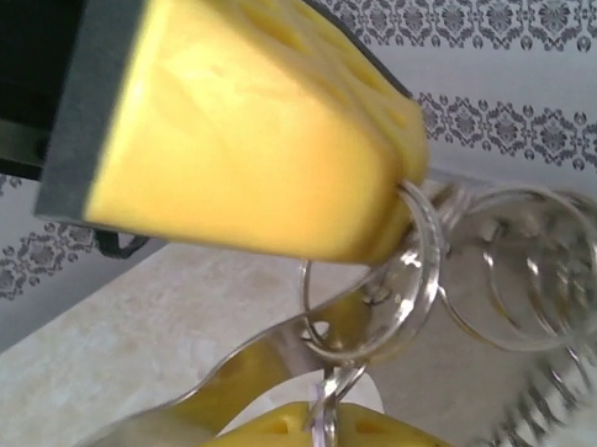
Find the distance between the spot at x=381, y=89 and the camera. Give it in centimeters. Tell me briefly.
The camera is separated from the spot at x=381, y=89 by 8.2 centimeters.
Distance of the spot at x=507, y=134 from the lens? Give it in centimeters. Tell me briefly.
Seen from the camera, the spot at x=507, y=134 lies at a depth of 58.3 centimeters.
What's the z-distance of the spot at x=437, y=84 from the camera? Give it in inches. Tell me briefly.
The spot at x=437, y=84 lies at roughly 24.8 inches from the camera.
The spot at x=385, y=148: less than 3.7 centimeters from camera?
No.
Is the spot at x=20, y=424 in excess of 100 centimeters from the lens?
No.
